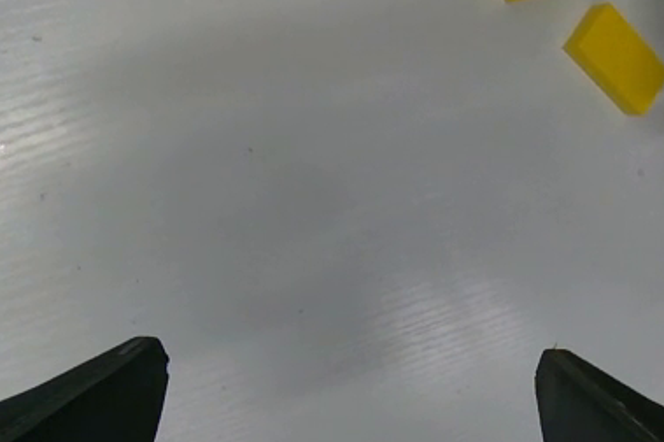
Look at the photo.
Sharing only one half of the picture, right or left, which half would mostly leave out the yellow block located at <610, 51>?
[A] right [B] left
B

To get rid of the yellow block located at <610, 51> with a single half-width crop, which side should I cut away, left or right?
[A] left [B] right
B

